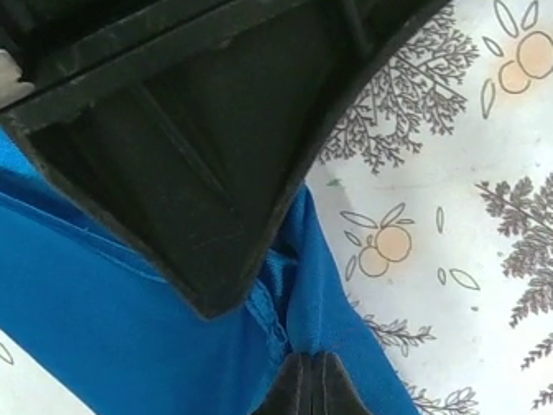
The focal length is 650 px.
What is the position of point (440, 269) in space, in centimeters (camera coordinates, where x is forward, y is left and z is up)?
(17.4, -4.5, -1.7)

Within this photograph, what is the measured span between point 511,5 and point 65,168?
0.114 meters

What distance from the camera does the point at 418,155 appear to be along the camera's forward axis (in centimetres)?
17.2

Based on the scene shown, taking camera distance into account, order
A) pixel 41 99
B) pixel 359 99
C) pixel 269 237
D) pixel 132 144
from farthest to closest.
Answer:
pixel 359 99 > pixel 269 237 > pixel 132 144 > pixel 41 99

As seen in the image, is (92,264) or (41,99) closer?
(41,99)

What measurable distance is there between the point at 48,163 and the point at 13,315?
97mm

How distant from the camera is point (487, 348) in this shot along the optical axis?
17.5cm

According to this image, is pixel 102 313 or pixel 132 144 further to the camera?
pixel 102 313

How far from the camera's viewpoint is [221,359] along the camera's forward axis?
0.185 metres

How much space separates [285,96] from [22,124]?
4.8 centimetres

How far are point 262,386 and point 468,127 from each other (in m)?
0.090

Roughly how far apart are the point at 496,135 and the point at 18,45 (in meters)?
0.118

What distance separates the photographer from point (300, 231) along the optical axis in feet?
0.563

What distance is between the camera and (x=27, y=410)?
0.202 metres

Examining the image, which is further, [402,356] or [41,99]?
[402,356]

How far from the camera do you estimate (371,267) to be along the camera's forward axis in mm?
178

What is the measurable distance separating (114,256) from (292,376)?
0.083 meters

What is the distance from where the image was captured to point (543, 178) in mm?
167

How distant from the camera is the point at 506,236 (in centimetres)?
17.0

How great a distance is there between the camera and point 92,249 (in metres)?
0.188

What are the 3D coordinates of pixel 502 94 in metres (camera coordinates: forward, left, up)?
(0.166, -0.058, 0.029)

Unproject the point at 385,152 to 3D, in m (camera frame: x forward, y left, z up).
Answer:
(0.173, -0.029, 0.014)

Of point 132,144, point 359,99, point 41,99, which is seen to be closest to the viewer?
point 41,99
